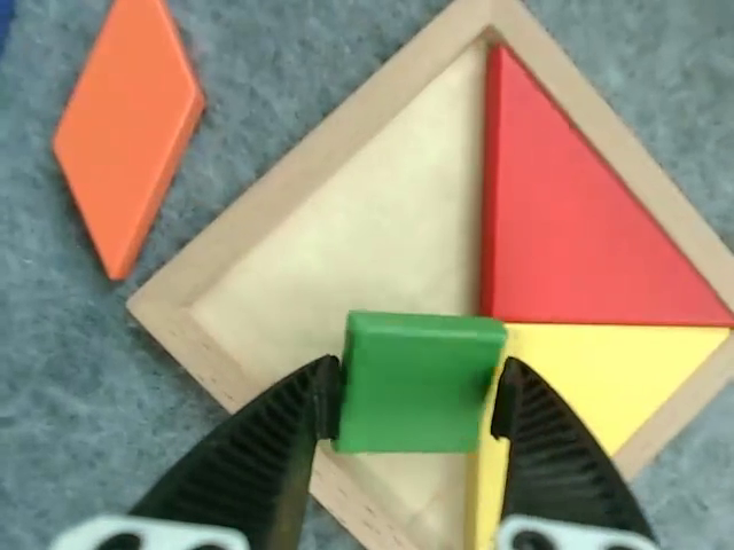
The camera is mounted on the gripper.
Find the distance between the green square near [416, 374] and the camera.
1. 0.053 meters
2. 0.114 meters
2
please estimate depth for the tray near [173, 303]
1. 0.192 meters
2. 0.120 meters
2
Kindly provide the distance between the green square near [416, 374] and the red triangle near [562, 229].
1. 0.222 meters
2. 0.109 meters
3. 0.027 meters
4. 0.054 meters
4
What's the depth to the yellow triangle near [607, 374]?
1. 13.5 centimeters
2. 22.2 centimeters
1
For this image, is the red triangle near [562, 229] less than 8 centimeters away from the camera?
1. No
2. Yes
1
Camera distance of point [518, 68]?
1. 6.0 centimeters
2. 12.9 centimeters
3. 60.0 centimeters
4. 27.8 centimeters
2
